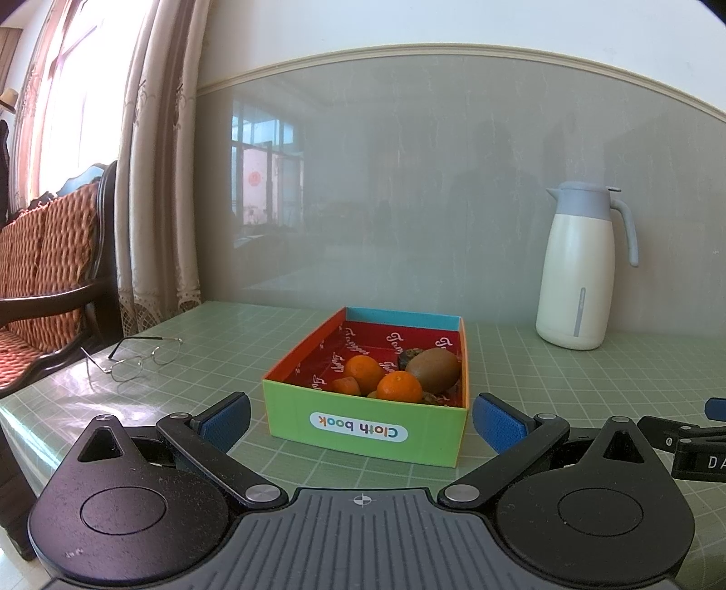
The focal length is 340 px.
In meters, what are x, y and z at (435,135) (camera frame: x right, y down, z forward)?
(0.138, -0.337, 0.569)

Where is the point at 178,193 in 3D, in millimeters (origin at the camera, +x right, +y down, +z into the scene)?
(-420, -275, 658)

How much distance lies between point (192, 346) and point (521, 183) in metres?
0.635

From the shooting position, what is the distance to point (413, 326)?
0.474m

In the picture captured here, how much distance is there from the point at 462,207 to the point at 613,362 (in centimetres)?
38.3

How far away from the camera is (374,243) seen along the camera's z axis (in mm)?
655

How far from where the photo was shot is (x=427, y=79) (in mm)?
539

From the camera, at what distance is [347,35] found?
21.78 inches

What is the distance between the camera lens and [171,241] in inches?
27.83

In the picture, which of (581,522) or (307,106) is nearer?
(581,522)

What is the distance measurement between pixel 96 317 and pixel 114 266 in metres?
0.140

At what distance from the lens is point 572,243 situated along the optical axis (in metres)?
0.447

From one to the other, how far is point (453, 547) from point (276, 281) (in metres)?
0.726

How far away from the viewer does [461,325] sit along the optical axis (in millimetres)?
425

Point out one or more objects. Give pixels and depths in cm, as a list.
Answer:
- green gridded counter (567, 377): 39.2 cm
- colourful box (368, 425): 25.4 cm
- kiwi (434, 370): 34.6 cm

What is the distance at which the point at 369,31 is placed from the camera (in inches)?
21.20

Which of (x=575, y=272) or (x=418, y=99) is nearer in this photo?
(x=575, y=272)

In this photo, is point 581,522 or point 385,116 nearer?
point 581,522
